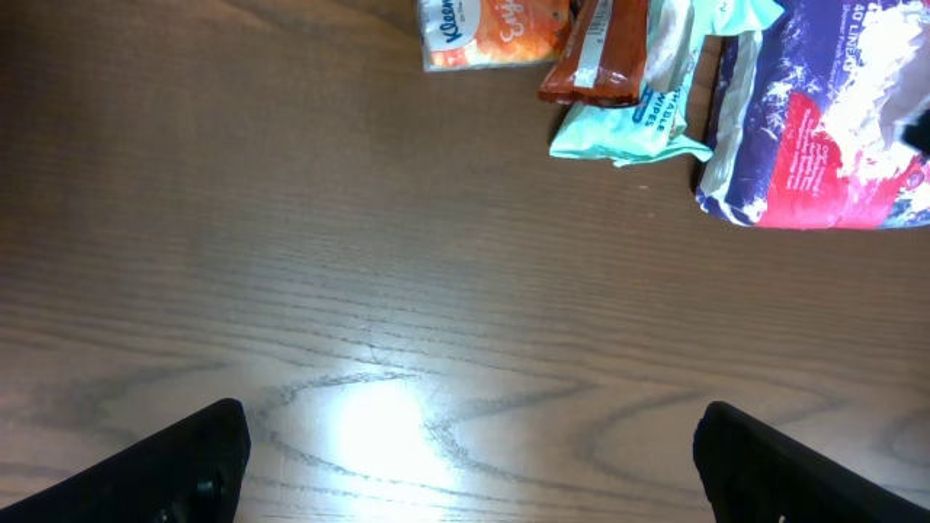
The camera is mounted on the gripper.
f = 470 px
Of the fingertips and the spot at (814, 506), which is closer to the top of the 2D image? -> The fingertips.
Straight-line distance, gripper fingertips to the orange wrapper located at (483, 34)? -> 18.9 cm.
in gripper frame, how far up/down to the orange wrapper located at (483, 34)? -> Up: 7.1 cm.
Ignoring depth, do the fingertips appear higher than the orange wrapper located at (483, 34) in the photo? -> No.
